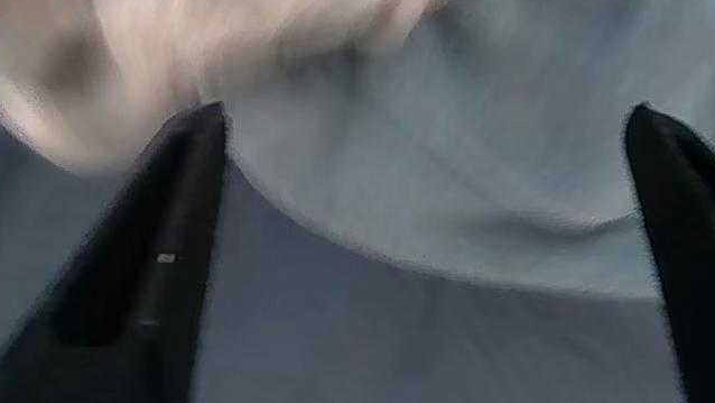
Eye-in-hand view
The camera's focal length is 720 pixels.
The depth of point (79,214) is 7.8 inches.
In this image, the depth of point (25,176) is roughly 7.6 inches.
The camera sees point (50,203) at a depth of 7.7 inches.
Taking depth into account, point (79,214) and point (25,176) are 0.7 inches apart.
